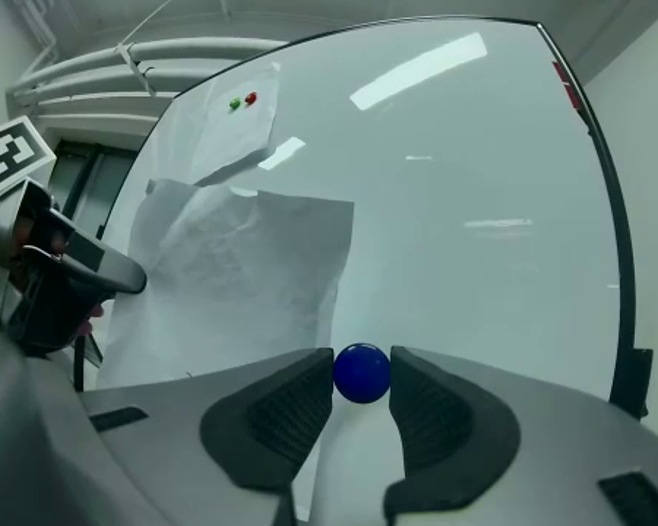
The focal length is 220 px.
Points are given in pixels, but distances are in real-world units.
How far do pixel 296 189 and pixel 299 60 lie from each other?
0.358m

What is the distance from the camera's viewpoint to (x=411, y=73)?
0.239 meters

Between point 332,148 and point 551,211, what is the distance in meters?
0.256

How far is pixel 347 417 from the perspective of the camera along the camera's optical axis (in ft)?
0.594

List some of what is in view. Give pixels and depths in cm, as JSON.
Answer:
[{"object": "blue magnet", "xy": [361, 374], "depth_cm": 10.6}]

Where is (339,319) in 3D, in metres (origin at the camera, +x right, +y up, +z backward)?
(0.009, -0.052, -0.203)

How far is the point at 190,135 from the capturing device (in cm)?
45.6

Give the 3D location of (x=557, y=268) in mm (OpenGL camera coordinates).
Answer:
(195, -10, -131)

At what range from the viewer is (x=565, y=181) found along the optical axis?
0.135 m

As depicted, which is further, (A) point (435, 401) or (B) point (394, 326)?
(B) point (394, 326)

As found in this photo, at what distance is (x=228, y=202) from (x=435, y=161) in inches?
8.09

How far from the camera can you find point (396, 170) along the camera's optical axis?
0.703 ft

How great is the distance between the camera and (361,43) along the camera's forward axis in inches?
12.12

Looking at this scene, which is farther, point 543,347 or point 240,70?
point 240,70

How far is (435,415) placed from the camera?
69 mm

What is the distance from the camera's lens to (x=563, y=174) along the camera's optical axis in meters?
0.136

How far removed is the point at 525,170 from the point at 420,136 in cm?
12.1

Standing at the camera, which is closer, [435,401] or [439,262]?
[435,401]
